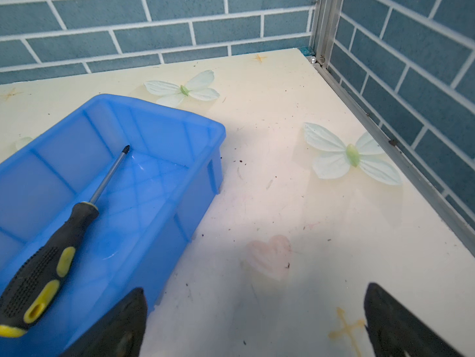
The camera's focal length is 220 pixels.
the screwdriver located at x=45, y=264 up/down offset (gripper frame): 3.2 cm down
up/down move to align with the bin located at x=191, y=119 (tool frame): 3.8 cm up
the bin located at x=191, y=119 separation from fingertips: 13.7 cm
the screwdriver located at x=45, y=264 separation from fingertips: 14.7 cm
